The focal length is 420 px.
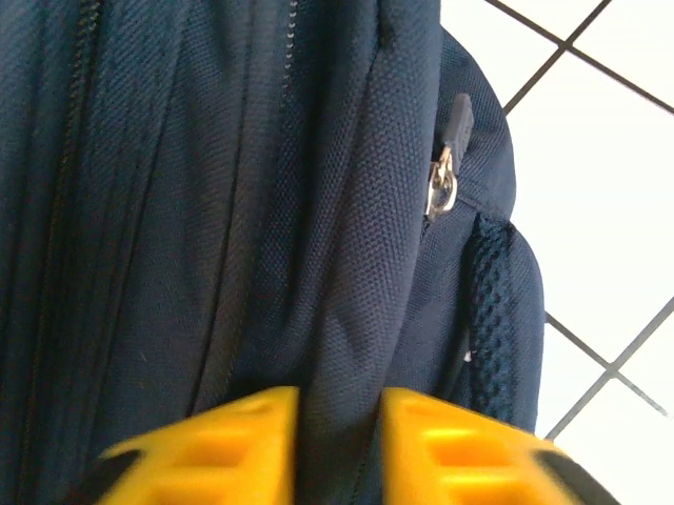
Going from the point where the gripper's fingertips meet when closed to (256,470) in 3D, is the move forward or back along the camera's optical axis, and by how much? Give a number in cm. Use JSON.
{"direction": "back", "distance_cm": 3.3}

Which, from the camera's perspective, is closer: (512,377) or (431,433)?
(431,433)

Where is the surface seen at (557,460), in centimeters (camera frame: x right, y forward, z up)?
(3.4, 6.3, -3.2)

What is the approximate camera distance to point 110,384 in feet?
0.351

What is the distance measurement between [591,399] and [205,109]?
6.67 inches

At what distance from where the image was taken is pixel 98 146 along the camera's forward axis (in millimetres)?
100

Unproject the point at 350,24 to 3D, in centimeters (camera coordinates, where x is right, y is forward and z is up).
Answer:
(0.3, 8.3, 4.6)

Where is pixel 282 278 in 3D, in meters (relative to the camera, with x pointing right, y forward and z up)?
(-0.012, 0.096, -0.005)

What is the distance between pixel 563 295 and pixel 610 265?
0.022 m

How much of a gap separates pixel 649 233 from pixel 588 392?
6.9 cm

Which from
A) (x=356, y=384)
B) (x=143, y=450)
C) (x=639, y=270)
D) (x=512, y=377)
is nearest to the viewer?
(x=143, y=450)

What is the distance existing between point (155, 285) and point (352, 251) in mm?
52

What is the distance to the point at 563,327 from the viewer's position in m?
0.166

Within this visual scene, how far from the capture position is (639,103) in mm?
175

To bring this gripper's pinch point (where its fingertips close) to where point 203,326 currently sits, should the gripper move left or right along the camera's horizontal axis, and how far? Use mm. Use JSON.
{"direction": "left", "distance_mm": 33}

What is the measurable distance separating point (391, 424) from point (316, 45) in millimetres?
80

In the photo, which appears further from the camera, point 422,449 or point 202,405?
point 202,405

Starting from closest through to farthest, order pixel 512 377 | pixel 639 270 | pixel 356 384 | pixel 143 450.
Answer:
pixel 143 450 → pixel 356 384 → pixel 512 377 → pixel 639 270

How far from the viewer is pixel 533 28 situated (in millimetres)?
190

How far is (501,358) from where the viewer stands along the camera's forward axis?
11.1 cm

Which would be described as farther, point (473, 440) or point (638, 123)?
point (638, 123)

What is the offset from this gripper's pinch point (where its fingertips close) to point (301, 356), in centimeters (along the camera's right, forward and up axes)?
(-0.9, -0.1, 1.2)

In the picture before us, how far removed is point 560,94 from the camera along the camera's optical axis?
0.597ft

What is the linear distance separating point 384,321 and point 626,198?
14.2cm

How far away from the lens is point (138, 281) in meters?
0.104

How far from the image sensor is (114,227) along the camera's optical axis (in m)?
0.103

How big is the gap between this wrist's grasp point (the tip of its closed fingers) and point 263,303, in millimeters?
29
